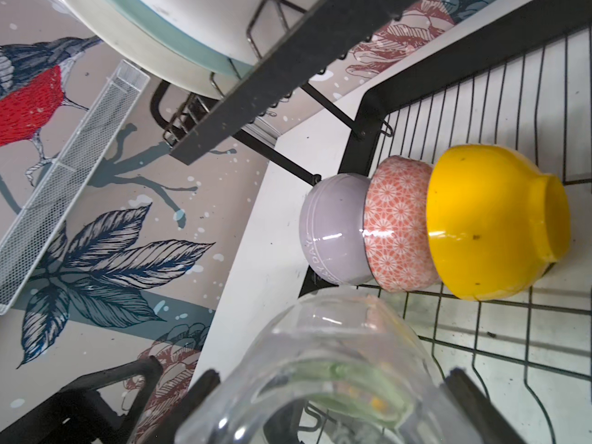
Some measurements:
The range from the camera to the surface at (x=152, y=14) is 13.8 centimeters.
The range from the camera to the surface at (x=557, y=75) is 25.6 centimeters.
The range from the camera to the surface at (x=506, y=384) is 21.5 centimeters.
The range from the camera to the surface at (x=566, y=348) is 19.3 centimeters.
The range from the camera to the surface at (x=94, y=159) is 64.4 centimeters.
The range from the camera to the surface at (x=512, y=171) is 17.5 centimeters.
